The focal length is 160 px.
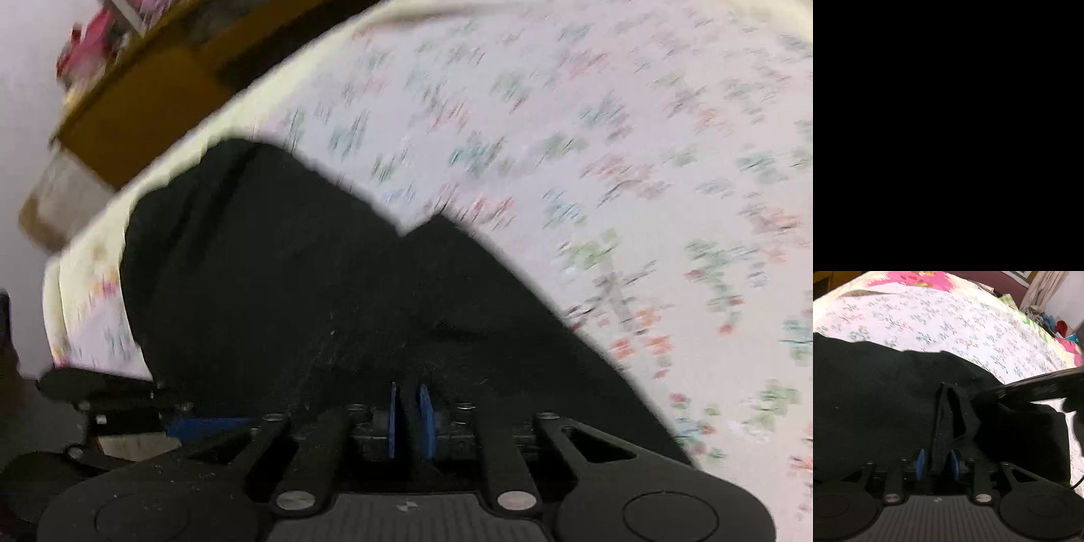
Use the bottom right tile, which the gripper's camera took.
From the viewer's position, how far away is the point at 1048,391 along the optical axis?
0.412 ft

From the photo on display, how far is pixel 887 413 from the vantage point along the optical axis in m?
0.156

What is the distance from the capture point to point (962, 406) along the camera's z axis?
0.183m

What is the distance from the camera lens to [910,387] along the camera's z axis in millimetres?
182

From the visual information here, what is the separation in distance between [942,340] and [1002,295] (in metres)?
1.751

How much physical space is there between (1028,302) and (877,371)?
2090 millimetres

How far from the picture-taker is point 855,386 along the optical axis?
15.5 centimetres

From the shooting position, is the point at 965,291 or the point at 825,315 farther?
the point at 965,291

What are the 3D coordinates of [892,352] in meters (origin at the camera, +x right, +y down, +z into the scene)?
(-0.081, -0.081, 0.207)

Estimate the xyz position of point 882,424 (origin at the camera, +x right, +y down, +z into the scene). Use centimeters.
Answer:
(-6.8, 1.9, 14.9)

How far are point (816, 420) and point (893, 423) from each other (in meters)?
0.090

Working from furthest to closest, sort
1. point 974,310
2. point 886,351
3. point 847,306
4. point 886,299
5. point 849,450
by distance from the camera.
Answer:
point 974,310 → point 886,299 → point 847,306 → point 886,351 → point 849,450

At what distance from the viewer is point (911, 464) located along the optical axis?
96 millimetres

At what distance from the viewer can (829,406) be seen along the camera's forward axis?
0.132 metres

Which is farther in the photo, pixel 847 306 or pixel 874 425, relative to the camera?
pixel 847 306

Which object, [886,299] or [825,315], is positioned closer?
[825,315]

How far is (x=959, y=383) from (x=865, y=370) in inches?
5.03

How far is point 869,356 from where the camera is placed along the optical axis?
189mm

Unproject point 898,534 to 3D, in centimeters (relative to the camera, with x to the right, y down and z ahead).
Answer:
(-1.6, 4.1, 3.5)

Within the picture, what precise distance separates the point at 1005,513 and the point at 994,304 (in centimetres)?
74.0

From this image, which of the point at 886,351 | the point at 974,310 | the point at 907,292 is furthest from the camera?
the point at 974,310

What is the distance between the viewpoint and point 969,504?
5.4 cm

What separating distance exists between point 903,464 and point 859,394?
107 millimetres
